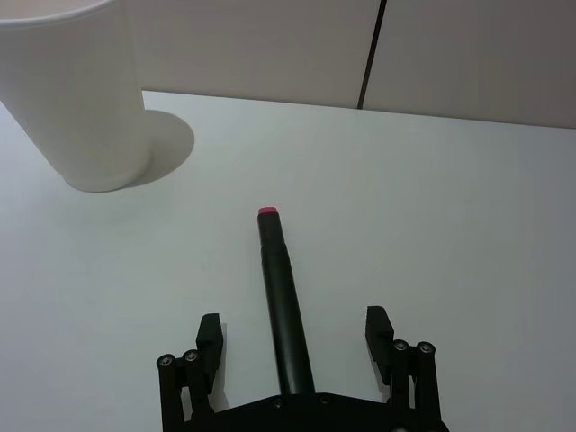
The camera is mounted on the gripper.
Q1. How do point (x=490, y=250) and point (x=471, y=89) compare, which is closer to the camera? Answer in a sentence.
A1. For point (x=490, y=250) versus point (x=471, y=89), closer to the camera is point (x=490, y=250).

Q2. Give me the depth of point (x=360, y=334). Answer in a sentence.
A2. The photo places point (x=360, y=334) at a depth of 19.2 cm.

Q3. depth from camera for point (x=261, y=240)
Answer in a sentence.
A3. The z-distance from the camera to point (x=261, y=240) is 20.4 cm.

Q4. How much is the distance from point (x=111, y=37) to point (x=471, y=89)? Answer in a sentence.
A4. Point (x=111, y=37) and point (x=471, y=89) sit about 26.3 cm from each other.

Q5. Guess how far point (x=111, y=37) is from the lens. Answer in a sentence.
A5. Point (x=111, y=37) has a depth from the camera of 17.4 cm.

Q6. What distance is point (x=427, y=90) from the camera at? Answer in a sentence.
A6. The depth of point (x=427, y=90) is 29.0 cm.

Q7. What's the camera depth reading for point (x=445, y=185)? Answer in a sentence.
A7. Point (x=445, y=185) lies at roughly 25.6 cm from the camera.

